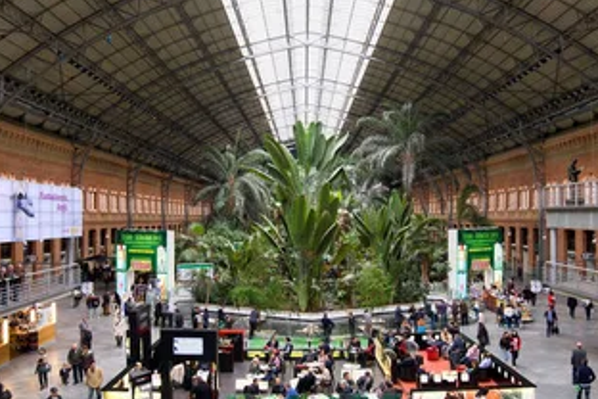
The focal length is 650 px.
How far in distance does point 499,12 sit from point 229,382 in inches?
706

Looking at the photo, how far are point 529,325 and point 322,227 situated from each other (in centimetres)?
1188

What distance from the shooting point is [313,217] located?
953 inches

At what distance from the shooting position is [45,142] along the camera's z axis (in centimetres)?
3579

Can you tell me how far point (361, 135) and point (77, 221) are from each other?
1825 inches

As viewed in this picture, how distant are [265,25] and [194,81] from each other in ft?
23.5

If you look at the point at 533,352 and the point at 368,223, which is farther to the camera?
the point at 368,223

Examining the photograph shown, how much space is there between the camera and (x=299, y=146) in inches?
1053

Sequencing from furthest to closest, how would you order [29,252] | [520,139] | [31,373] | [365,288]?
[520,139]
[29,252]
[365,288]
[31,373]

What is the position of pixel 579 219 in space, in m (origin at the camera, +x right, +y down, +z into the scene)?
(8.93, 0.61, 20.65)

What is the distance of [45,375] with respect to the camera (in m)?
18.9

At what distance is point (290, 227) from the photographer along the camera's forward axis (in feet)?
80.9

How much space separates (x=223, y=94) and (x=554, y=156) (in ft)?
76.8

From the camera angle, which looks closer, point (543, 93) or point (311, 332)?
point (311, 332)

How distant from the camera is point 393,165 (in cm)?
4628

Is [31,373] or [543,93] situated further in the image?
[543,93]

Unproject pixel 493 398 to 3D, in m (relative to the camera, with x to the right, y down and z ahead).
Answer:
(4.60, 4.65, 15.66)

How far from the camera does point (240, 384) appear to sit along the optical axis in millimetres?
17514

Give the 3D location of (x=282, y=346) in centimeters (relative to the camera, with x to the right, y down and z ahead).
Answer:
(-56, 501, 2277)

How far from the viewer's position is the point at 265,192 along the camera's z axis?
43904 millimetres

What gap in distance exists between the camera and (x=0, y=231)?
1683 cm

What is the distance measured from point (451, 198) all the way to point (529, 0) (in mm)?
33890

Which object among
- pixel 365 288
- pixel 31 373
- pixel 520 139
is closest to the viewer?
pixel 31 373
